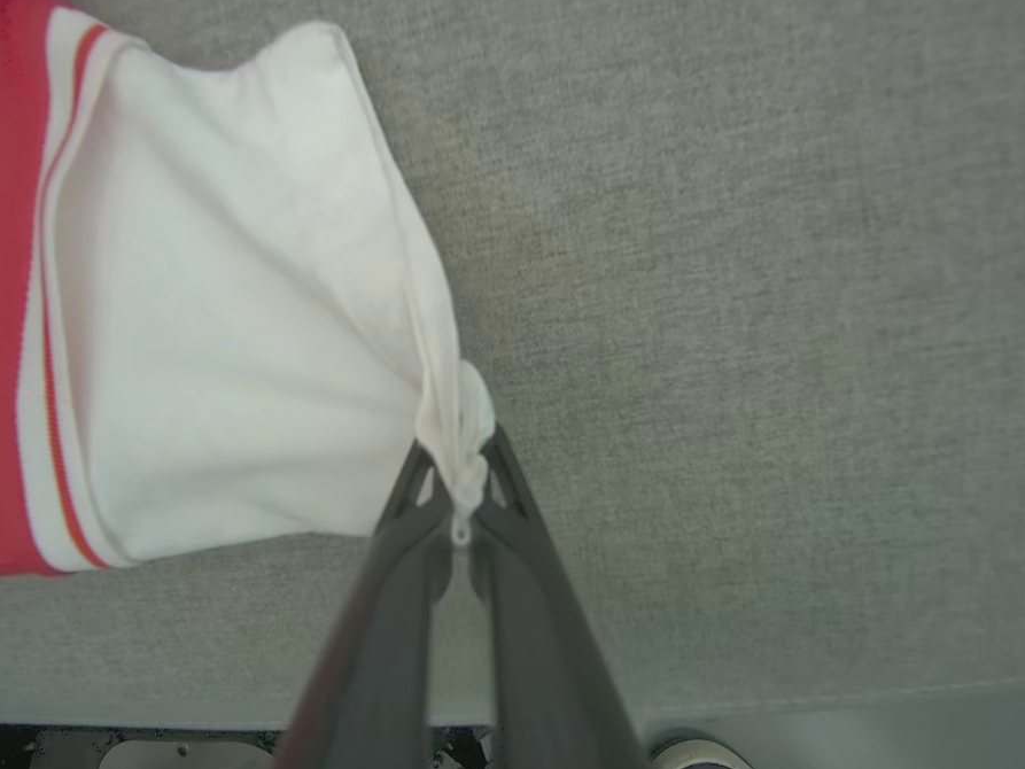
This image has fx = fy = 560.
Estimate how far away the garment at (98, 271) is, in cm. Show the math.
True size ≈ 12.2 cm
Edge pixels: (98, 23), (98, 566)
Apparent size = 566 - 23 = 543 px
Distance = focal length × true size / apparent size = 560 × 12.2 / 543 = 12.6 cm
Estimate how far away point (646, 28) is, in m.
0.111
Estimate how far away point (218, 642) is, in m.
0.161
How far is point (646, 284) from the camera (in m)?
0.119
